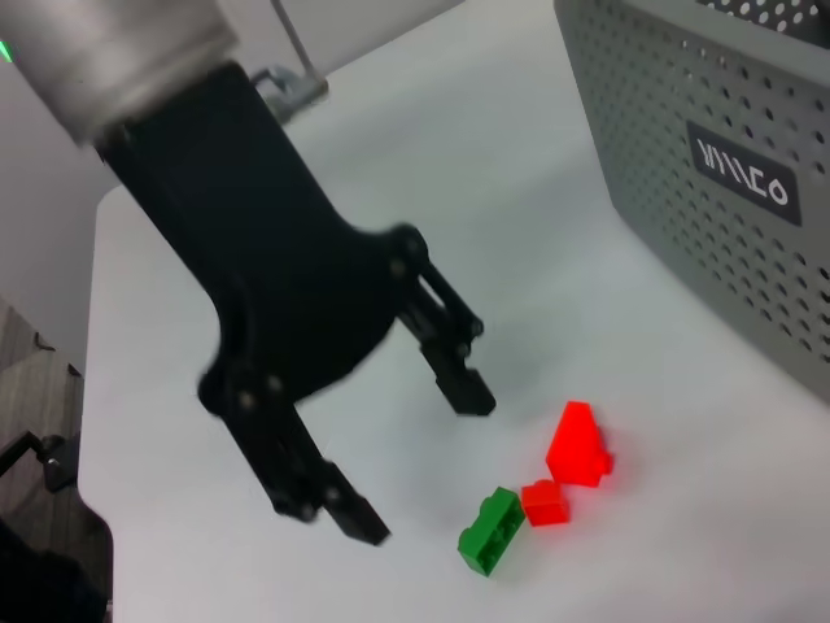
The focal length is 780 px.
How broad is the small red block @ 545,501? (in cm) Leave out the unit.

1.7

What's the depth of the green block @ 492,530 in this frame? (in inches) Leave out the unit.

11.8

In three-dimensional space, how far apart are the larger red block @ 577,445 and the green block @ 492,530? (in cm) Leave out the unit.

4.8

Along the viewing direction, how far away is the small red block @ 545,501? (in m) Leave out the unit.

0.301

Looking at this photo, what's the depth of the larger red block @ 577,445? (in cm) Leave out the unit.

31.2

